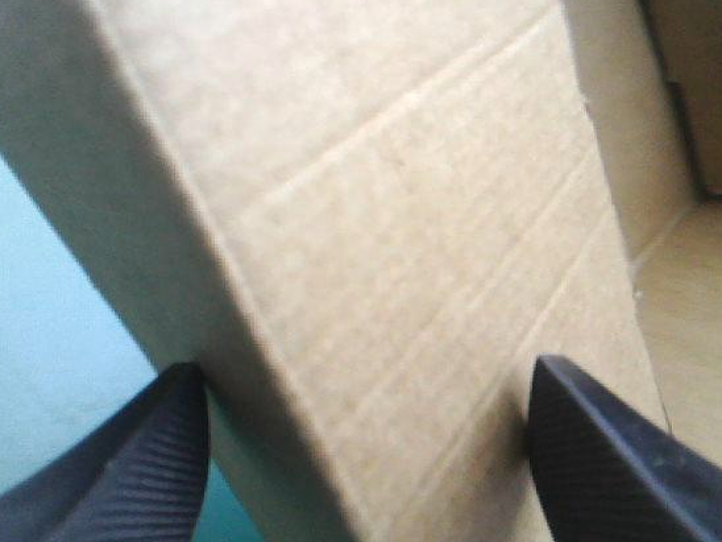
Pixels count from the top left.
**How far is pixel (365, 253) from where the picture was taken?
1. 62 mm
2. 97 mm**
2

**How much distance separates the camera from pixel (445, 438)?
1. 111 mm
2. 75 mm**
1

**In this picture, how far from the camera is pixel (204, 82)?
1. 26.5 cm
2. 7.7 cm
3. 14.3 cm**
2

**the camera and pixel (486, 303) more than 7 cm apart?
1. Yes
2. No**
1

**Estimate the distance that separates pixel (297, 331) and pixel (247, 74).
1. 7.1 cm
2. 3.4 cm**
2

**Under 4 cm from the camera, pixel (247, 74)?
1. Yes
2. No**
2

